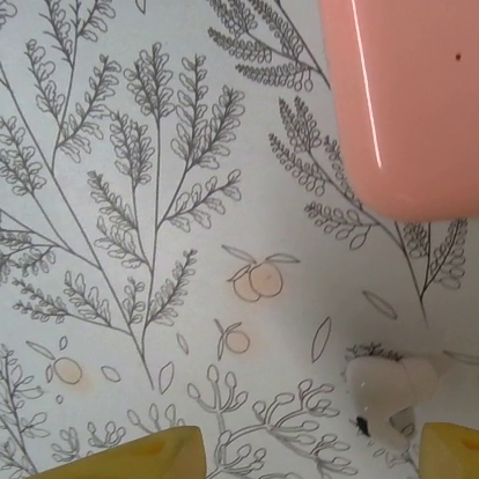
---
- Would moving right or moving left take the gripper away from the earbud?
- Left
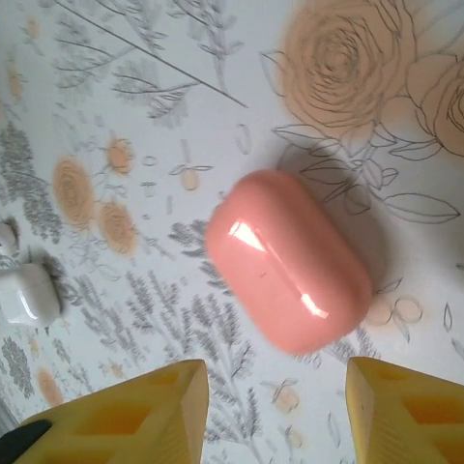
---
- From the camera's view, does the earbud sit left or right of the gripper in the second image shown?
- Left
